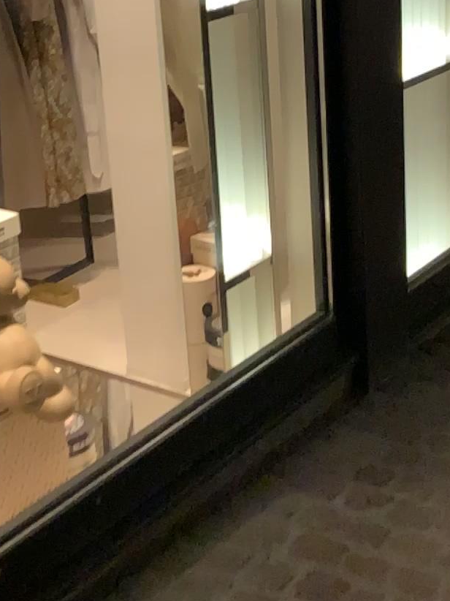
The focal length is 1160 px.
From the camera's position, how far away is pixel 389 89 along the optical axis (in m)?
2.79

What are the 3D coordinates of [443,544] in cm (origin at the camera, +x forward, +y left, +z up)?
(242, -44, -49)

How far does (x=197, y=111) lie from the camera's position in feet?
10.7

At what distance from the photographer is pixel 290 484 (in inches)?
104

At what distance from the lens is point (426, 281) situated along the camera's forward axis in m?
3.42

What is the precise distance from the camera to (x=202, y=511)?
2.53m

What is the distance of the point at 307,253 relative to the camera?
2946mm

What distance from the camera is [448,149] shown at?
350cm

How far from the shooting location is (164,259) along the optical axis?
337 centimetres

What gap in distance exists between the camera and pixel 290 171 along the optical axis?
114 inches
